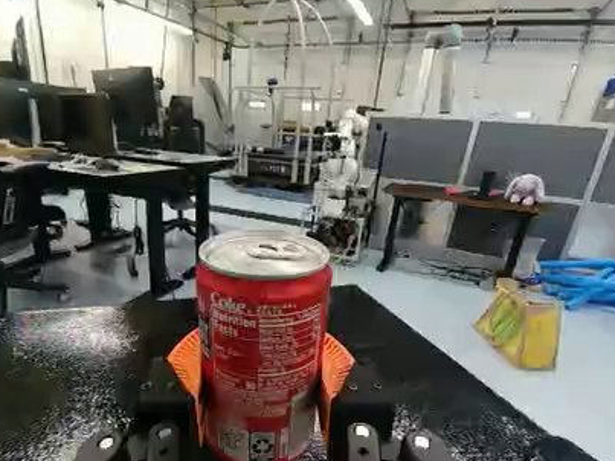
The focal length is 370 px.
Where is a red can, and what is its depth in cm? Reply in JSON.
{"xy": [263, 316], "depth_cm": 13.6}
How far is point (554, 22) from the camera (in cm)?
594.3
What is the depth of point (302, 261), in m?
0.145
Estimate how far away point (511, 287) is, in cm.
203.6
